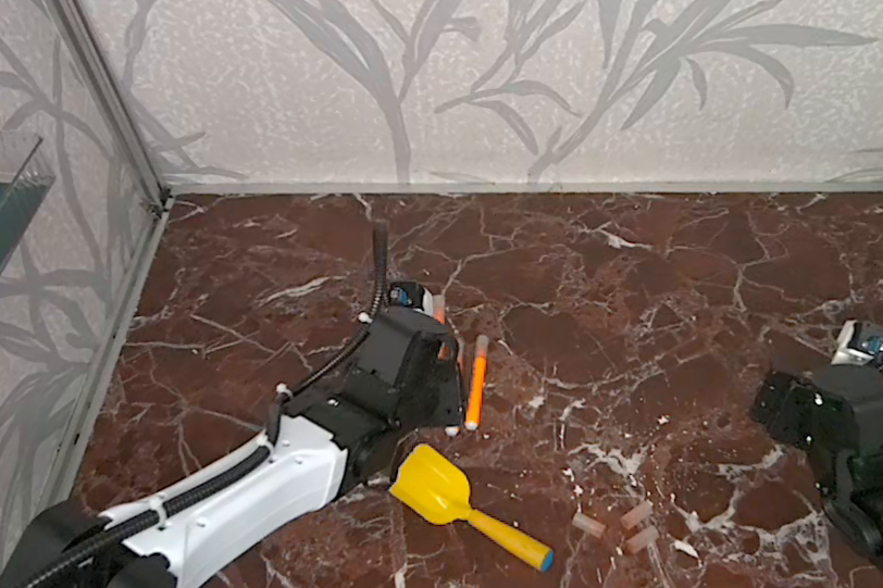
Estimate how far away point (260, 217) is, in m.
1.204
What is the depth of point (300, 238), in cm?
118.2
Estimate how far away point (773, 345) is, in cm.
106.0
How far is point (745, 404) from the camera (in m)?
1.003
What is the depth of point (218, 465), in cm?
54.2
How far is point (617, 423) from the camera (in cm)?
98.7
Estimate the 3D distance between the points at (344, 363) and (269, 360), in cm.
39.0
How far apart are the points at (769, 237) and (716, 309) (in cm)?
16.6
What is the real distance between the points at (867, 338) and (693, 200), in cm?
49.9
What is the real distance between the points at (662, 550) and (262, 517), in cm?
50.7
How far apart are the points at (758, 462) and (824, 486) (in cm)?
25.8
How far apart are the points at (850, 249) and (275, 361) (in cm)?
82.9
